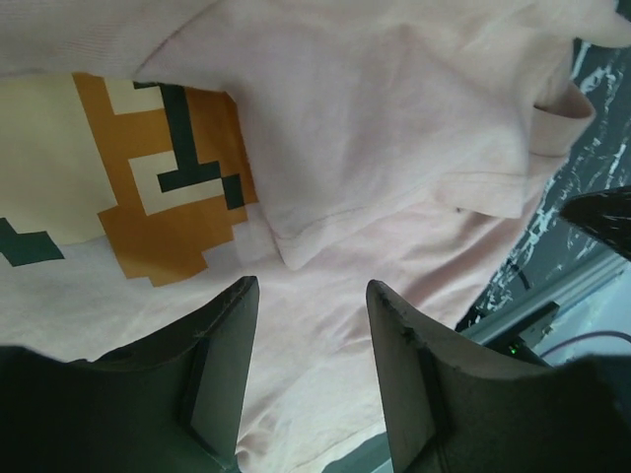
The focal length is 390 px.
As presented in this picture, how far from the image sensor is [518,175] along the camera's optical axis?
19.6cm

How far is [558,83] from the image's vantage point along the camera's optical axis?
0.209 m

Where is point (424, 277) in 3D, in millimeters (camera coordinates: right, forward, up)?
(67, 240, -23)

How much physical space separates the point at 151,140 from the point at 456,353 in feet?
0.341

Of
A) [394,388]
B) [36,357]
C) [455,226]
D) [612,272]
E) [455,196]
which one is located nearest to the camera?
[36,357]

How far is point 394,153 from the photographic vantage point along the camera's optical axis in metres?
0.143

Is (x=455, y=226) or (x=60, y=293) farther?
(x=455, y=226)

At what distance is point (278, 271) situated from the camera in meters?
0.176

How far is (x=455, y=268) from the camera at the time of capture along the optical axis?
23.7cm

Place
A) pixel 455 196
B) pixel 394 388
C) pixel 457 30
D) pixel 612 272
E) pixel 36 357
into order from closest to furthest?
1. pixel 36 357
2. pixel 394 388
3. pixel 457 30
4. pixel 455 196
5. pixel 612 272

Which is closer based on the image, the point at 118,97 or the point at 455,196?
the point at 118,97

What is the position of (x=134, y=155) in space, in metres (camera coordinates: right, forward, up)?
(-0.056, 0.117, 0.026)

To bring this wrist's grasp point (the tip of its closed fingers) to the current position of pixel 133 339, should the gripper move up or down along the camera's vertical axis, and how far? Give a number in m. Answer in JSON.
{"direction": "down", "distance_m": 0.020}

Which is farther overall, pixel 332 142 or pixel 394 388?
pixel 332 142

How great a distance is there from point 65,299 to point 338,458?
281 millimetres

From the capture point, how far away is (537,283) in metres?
0.389

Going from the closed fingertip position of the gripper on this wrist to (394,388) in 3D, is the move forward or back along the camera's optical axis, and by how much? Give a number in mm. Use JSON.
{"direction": "back", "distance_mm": 44}

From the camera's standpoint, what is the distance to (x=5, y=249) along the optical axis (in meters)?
0.111

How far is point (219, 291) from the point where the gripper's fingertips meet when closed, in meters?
0.042

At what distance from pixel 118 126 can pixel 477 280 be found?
0.701 feet

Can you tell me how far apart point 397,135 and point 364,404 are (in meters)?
0.236

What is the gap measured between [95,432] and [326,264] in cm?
14.6

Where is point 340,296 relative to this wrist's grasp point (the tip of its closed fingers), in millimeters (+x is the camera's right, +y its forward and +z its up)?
(15, 61, -11)

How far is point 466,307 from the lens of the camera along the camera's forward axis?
0.250m

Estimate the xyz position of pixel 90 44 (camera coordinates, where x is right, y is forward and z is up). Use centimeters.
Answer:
(-5.6, 9.3, 4.8)

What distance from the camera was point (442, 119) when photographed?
0.490 ft

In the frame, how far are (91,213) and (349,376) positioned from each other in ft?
0.663
